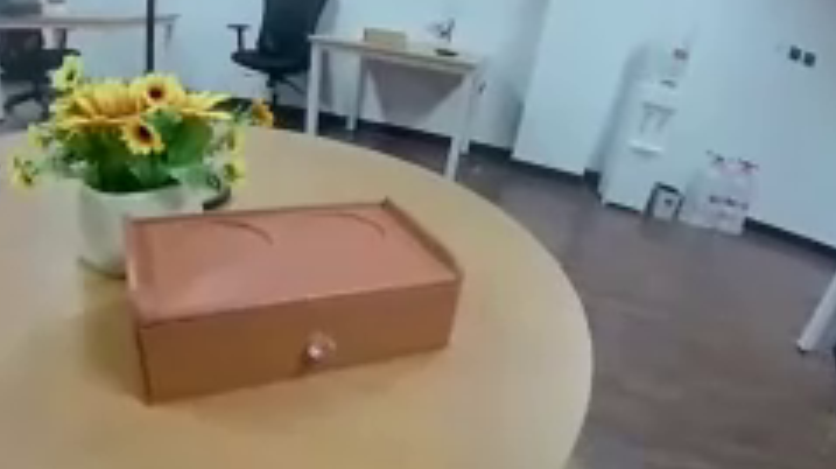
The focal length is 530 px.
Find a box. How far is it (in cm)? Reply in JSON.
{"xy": [236, 295], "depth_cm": 33.7}
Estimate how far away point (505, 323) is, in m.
0.51
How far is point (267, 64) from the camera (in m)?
3.11
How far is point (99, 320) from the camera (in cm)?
39.5
